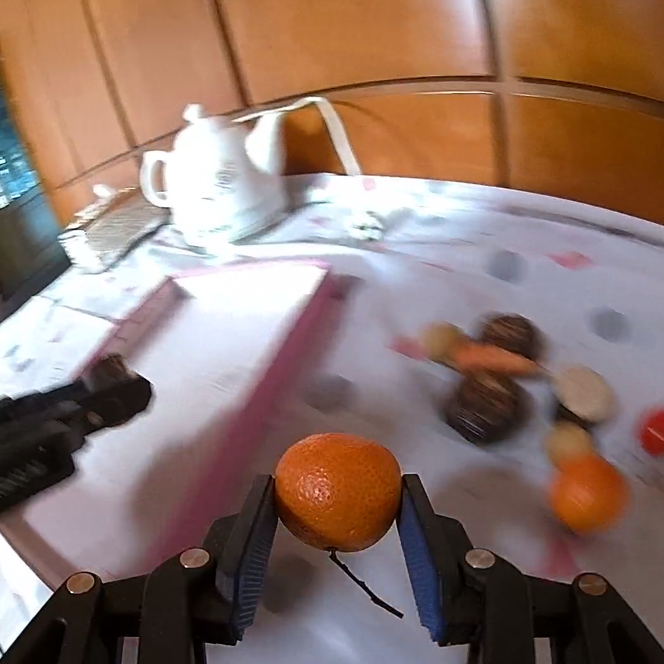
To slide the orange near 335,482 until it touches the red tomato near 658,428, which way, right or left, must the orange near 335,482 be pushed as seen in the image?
right
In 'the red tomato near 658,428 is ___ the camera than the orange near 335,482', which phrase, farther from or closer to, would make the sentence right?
farther from
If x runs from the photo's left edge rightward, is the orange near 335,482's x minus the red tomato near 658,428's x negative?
yes
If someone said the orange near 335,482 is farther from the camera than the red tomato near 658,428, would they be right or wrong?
wrong
